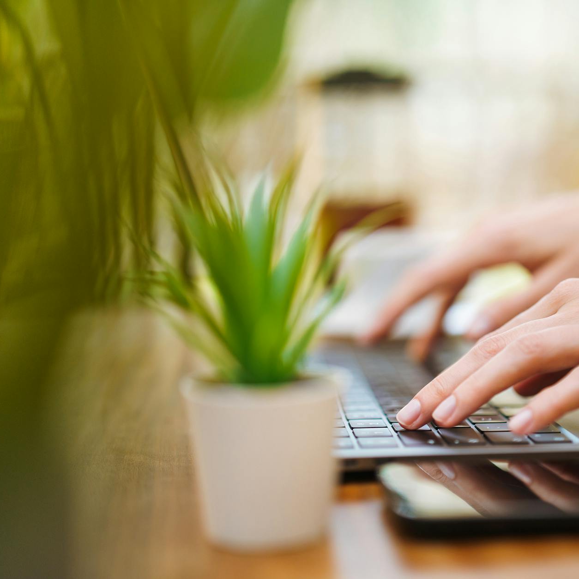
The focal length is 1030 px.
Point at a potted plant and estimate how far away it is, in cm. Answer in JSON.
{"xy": [256, 365], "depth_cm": 39.3}
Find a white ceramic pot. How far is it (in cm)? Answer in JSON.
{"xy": [263, 460], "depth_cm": 39.1}
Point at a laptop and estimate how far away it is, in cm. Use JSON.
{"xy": [493, 437], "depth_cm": 50.6}
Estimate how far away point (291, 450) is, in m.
0.39
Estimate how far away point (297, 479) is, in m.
0.40
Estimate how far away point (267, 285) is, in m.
0.39
